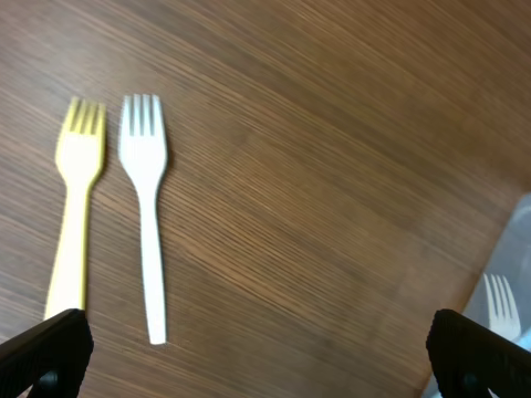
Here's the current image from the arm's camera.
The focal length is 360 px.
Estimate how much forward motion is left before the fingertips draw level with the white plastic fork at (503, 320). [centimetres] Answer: 15.8 centimetres
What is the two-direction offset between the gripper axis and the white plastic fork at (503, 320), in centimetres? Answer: right by 20.7 centimetres, down by 15.4 centimetres
